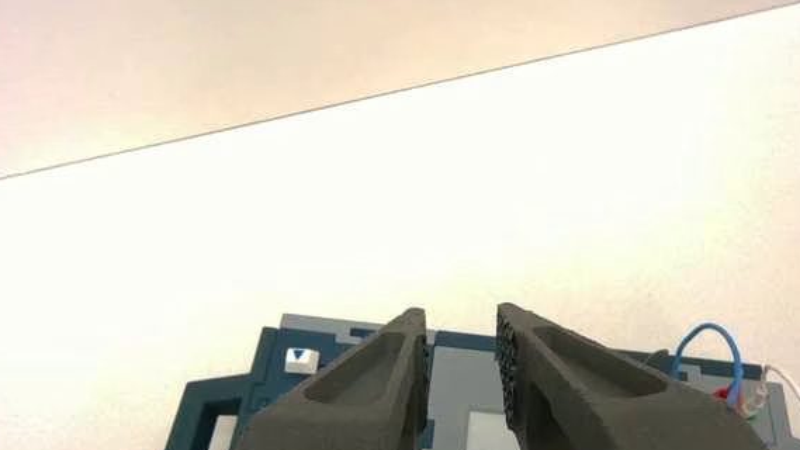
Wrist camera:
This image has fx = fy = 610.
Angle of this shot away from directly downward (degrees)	31 deg
